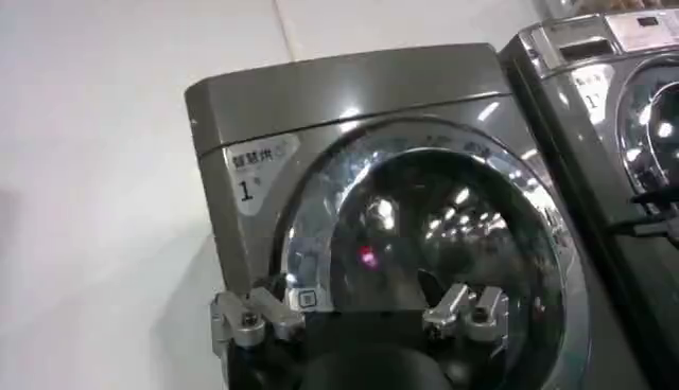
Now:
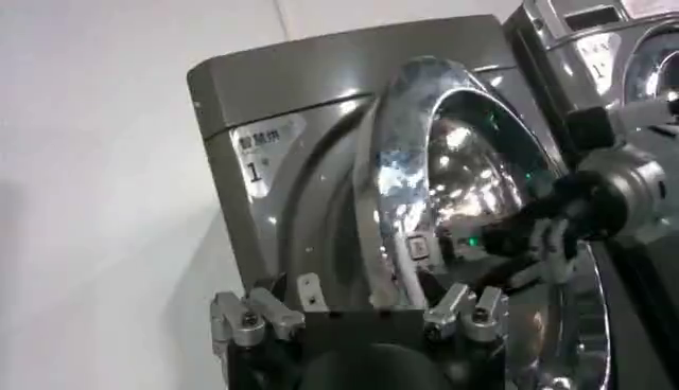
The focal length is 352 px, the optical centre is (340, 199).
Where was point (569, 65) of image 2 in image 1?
[563, 94]
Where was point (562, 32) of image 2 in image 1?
[557, 62]
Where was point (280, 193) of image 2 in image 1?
[272, 210]
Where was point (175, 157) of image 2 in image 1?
[174, 170]
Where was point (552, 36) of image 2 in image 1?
[546, 66]
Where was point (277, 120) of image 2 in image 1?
[271, 139]
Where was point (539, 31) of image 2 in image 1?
[534, 60]
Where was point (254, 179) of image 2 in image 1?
[245, 198]
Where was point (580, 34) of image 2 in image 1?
[575, 65]
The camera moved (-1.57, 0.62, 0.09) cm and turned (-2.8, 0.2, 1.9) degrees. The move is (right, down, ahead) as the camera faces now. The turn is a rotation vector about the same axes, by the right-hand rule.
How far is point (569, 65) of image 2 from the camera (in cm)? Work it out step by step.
In image 1: (563, 94)
Lens distortion: small
Corrected for the turn = (563, 94) rotated by (2.8, -0.2, -1.9) degrees = (561, 68)
Parallax in x = 561 - 569 = -8 px, too small to triangulate
Depth by eye ≈ 75.2 cm
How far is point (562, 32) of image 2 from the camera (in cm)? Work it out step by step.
In image 1: (557, 62)
Lens distortion: small
Corrected for the turn = (557, 62) rotated by (2.8, -0.2, -1.9) degrees = (555, 35)
Parallax in x = 555 - 562 = -7 px, too small to triangulate
Depth by eye ≈ 76.1 cm
